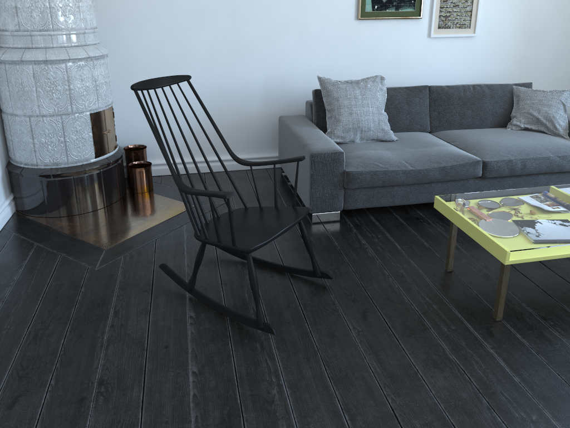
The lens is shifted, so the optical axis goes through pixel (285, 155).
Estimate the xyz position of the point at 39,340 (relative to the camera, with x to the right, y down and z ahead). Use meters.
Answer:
(-1.04, 0.78, 2.08)

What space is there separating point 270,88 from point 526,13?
91.9 inches

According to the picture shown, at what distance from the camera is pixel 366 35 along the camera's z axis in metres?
4.03

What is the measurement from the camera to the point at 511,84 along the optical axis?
4.05 metres

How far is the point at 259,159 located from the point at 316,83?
0.79m

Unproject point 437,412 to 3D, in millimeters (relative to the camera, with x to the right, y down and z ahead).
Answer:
(533, 899, 1715)

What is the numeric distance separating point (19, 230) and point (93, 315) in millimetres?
1167

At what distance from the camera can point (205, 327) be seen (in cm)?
216

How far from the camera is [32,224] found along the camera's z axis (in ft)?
10.3

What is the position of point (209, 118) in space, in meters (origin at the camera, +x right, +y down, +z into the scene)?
(-0.39, -0.19, 2.54)

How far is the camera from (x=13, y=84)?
3004 millimetres

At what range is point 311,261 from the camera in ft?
8.10

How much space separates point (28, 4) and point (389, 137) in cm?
249

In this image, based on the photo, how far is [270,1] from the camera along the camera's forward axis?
379 cm

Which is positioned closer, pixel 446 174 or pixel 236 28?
pixel 446 174

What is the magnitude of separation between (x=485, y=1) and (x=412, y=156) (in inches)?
70.1

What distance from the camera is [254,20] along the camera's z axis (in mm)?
3807

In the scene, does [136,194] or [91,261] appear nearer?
[91,261]

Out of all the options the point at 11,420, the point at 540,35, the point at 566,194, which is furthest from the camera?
the point at 566,194

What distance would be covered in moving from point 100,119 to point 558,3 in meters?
3.93

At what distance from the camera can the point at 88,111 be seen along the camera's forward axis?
3.19 m

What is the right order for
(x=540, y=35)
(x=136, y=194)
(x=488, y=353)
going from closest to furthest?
(x=488, y=353) → (x=136, y=194) → (x=540, y=35)

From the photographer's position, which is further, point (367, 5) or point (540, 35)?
point (540, 35)
